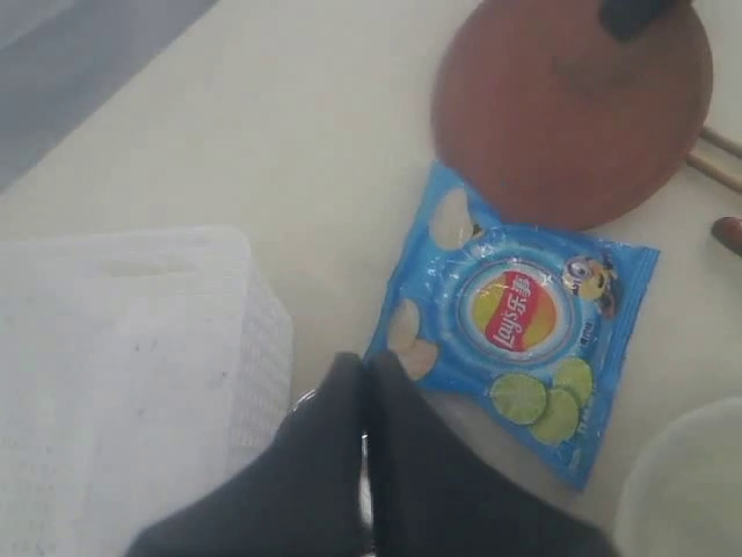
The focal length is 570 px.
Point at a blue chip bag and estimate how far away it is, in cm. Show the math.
Pixel: (511, 316)
Edges: (391, 279), (620, 370)
Span in pixels = √((620 - 391)² + (370 - 279)²) = 246 px
True span ≈ 12.5 cm
Depth = focal length × true span / span in pixels = 570 × 12.5 / 246 = 29.0 cm
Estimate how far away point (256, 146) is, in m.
0.409
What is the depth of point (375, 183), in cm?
37.4
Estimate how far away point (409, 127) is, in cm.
38.6
